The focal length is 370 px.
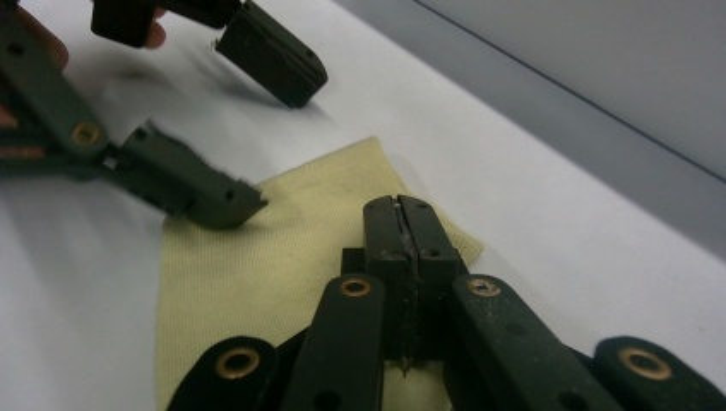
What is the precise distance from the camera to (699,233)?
0.398ft

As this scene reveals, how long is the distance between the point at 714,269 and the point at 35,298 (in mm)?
223

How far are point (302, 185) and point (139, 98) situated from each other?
0.10 meters

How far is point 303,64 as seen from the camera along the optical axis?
14.3 centimetres

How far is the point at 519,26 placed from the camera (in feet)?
0.49

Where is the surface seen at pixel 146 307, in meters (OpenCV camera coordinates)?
(-0.072, 0.034, 0.124)

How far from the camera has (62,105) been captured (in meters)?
0.09

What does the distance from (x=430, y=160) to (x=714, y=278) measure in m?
0.10

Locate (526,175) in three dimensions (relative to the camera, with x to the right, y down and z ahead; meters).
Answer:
(0.060, -0.011, 0.137)

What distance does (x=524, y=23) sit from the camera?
147 millimetres

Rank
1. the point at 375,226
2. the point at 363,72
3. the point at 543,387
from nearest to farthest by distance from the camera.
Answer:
the point at 543,387
the point at 375,226
the point at 363,72

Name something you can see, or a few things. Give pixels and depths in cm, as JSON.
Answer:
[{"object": "cloth", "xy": [283, 264], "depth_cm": 10.4}]

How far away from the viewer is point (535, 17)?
142 millimetres

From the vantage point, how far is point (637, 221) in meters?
0.12

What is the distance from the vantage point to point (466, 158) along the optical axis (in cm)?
14.2

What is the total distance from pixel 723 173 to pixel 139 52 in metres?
0.25

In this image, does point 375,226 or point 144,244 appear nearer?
point 375,226

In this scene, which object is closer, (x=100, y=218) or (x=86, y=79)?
(x=100, y=218)
